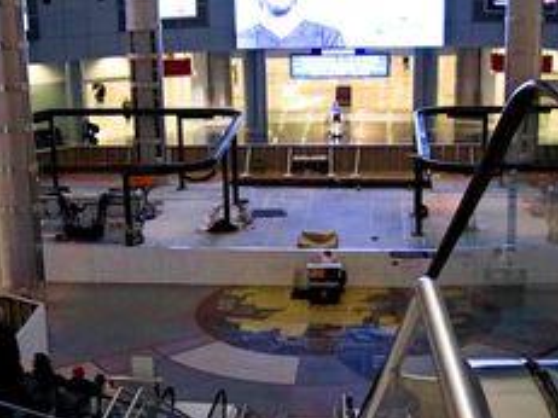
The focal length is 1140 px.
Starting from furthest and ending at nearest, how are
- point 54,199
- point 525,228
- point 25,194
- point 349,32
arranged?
point 349,32, point 54,199, point 25,194, point 525,228

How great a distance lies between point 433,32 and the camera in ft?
93.1

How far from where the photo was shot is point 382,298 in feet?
58.3

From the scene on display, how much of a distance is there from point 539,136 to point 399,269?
12786mm

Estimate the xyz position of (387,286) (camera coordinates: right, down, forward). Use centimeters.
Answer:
(174, 124, 1826)

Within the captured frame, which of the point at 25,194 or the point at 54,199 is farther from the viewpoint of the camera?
the point at 54,199

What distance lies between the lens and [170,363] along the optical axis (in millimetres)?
15152

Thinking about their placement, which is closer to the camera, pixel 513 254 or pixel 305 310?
pixel 513 254

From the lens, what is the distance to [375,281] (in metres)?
18.3

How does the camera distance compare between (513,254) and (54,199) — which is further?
(54,199)

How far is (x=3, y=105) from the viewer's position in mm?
15982

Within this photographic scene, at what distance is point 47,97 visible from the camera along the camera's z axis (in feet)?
99.4

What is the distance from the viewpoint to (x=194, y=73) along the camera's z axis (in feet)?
103

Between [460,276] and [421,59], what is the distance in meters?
26.3

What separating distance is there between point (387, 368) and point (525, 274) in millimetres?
838

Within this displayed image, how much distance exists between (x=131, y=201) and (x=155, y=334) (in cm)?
468

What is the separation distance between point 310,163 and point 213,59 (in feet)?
24.7

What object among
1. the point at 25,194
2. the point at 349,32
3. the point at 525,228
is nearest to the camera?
the point at 525,228

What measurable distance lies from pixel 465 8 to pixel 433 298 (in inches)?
1038

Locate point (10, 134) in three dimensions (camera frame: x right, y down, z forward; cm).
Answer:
(-383, -107, 1612)

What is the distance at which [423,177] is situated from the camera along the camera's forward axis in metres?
20.9

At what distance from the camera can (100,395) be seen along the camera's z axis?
947 cm

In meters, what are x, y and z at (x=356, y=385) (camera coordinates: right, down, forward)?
(0.97, 2.23, 14.37)
